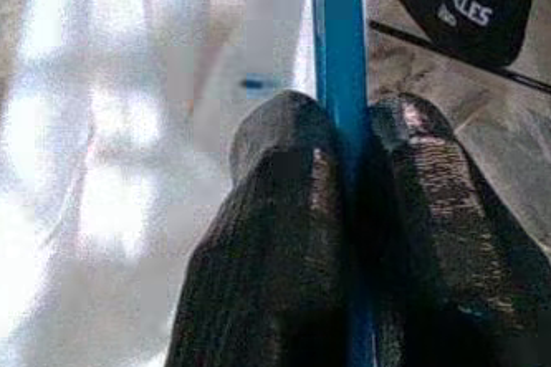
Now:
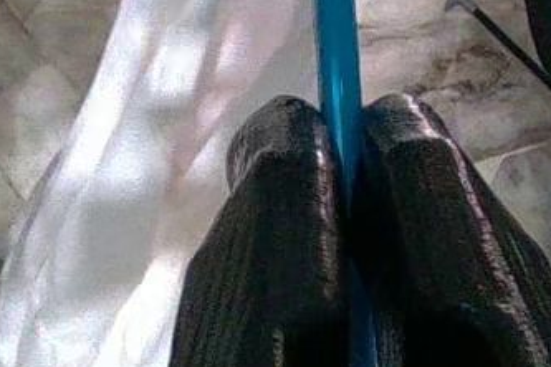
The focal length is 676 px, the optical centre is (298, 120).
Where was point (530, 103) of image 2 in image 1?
[449, 81]
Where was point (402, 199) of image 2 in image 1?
on the gripper
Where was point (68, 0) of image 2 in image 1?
out of view
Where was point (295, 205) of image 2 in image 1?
on the gripper
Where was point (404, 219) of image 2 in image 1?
on the gripper
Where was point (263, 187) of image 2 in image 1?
on the gripper
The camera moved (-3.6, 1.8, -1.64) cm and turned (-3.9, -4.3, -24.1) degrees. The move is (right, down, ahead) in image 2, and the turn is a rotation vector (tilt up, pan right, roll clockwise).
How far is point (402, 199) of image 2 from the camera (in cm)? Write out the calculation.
In image 1: it moves with the camera, so can't triangulate
Estimated depth ≈ 7.0 cm
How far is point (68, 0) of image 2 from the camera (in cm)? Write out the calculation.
In image 1: out of view, so can't triangulate
Estimated depth ≈ 97.0 cm
